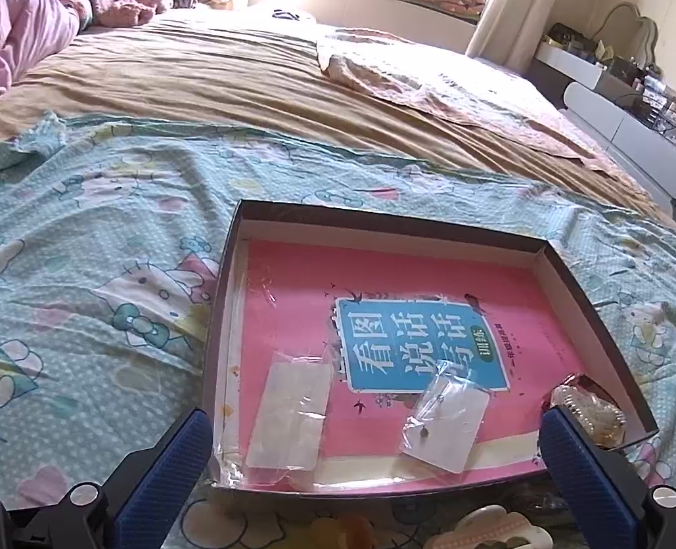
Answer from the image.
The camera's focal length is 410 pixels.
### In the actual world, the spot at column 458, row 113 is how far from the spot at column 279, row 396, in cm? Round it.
72 cm.

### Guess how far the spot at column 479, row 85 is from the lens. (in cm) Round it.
111 cm.

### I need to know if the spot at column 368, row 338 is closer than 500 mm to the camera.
Yep.

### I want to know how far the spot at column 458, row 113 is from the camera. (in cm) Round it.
75 cm.

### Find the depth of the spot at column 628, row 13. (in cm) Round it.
177 cm.

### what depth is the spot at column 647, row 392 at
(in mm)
291 mm.

